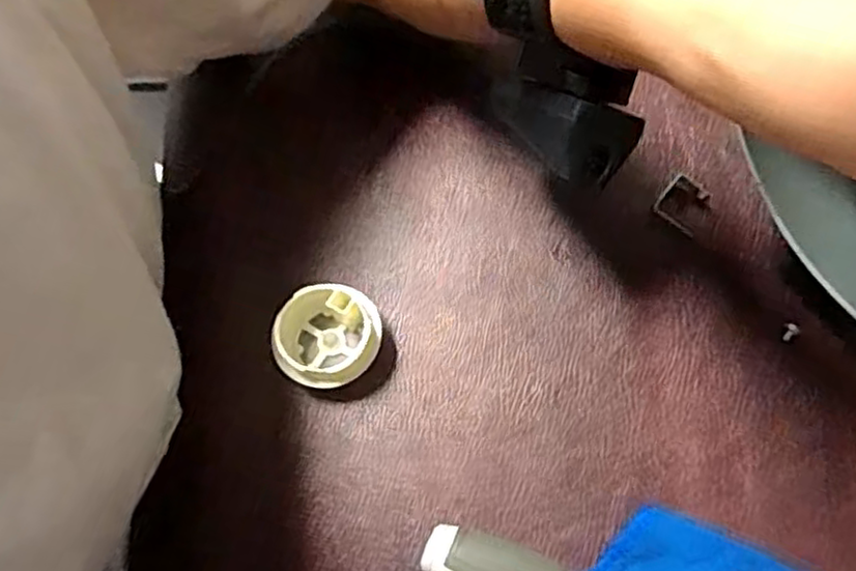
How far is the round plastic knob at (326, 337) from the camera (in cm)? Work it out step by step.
Edges: (269, 337), (383, 337)
Real size ≈ 5.2 cm
Size in pixels = 383 − 269 = 114 px
Focal length ≈ 730 px
Depth = focal length × real size ÷ size in pixels = 730 × 5.2 ÷ 114 = 33.3 cm
